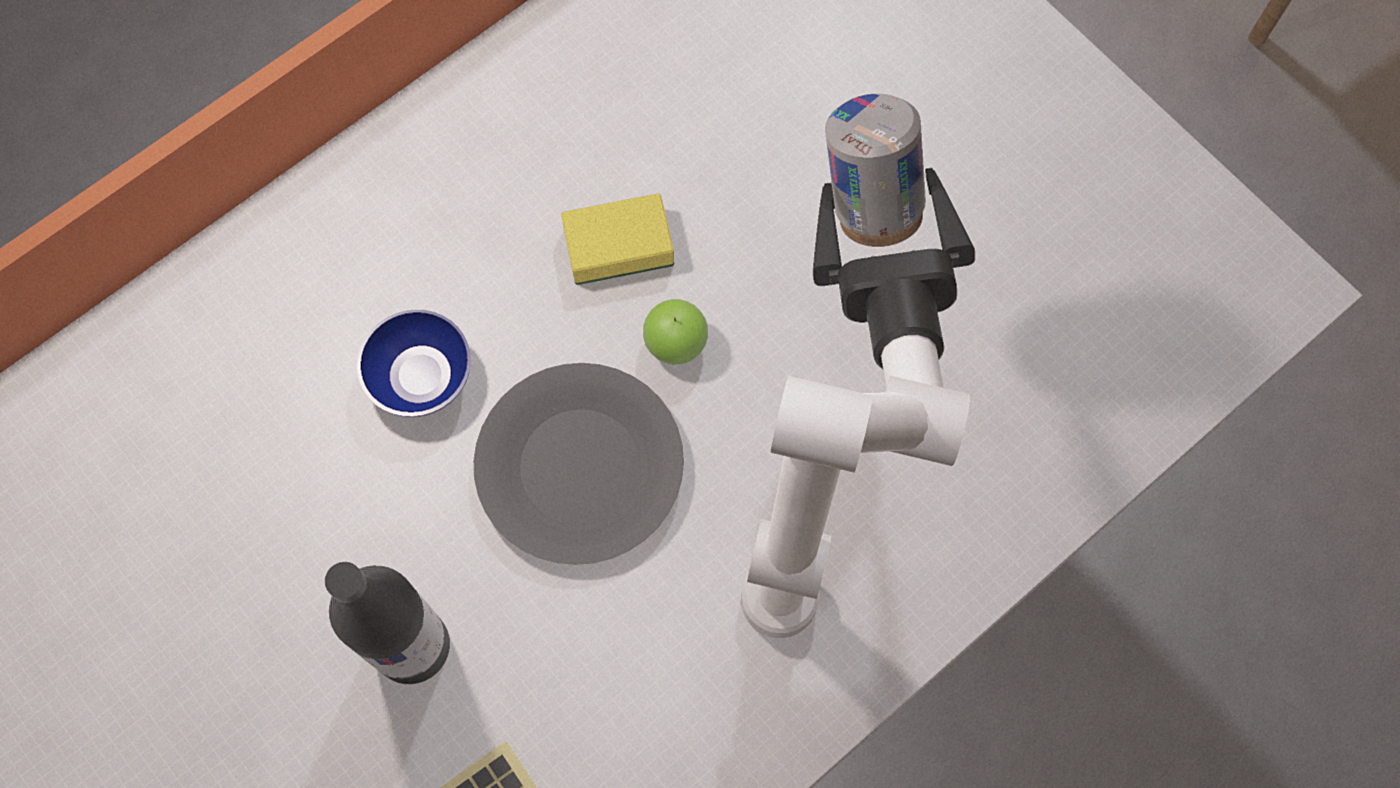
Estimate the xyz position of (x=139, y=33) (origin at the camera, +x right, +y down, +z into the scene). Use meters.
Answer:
(-0.905, -0.582, 2.469)

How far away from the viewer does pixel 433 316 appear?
1568mm

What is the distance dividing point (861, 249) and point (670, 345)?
247 mm

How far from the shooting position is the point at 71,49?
2.46 m

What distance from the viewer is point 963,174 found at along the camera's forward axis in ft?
5.45

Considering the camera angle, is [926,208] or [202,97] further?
[202,97]

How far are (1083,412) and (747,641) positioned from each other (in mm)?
421

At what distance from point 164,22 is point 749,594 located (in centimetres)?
157.2

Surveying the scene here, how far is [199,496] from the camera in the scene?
1544 millimetres

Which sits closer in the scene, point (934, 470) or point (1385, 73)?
point (934, 470)

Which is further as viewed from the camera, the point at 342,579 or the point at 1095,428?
the point at 1095,428

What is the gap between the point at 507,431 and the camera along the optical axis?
1.55 m

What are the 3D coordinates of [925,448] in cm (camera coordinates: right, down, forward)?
(17.1, 4.1, 115.9)

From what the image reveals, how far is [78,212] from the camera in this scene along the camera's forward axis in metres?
1.49

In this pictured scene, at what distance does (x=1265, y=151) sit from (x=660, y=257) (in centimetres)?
124.9

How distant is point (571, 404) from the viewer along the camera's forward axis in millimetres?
1569

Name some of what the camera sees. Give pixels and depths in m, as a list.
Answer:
- bowl (414,363): 1.586 m
- plate (578,463): 1.551 m

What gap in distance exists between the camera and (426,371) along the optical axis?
158.3cm
